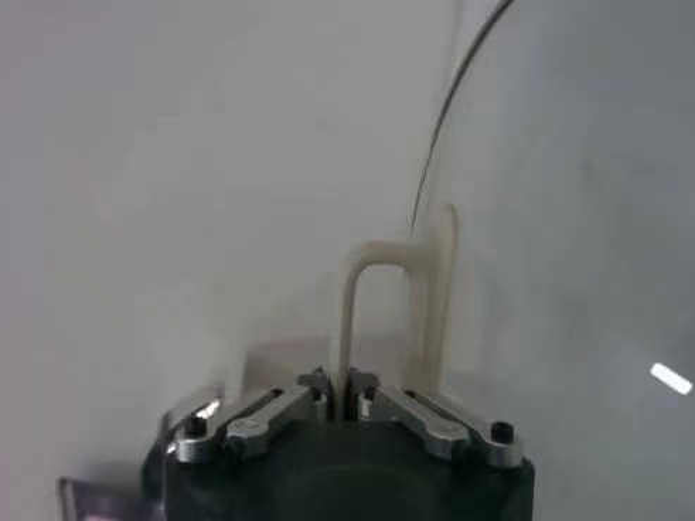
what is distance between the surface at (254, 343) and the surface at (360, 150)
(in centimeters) That's roughly 27.8 centimeters.
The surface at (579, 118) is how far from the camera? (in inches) Close to 12.1 inches.
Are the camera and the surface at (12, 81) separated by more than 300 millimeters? yes
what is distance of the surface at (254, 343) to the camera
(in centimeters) About 59.7 centimeters.
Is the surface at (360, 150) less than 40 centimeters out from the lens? no
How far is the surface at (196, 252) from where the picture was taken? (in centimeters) 54.4 centimeters, roughly.
